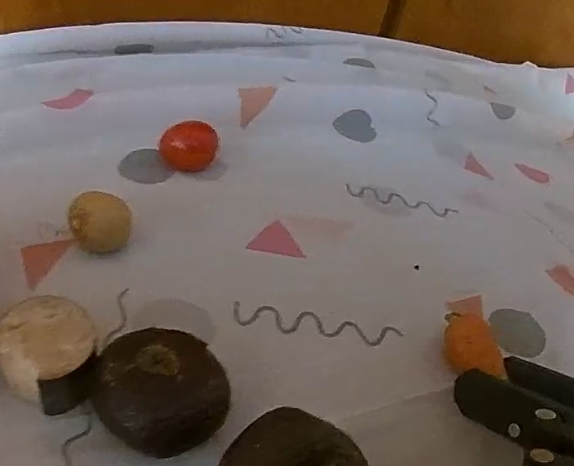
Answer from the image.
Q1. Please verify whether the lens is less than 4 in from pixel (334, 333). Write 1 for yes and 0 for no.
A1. 0

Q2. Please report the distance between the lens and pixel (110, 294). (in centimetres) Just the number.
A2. 18.9

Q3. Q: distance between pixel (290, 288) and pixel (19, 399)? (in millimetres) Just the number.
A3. 116

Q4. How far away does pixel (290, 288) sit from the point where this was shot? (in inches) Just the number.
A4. 8.3

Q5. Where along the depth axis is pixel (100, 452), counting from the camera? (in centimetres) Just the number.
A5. 13.4

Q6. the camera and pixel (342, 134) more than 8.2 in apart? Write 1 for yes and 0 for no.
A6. 1

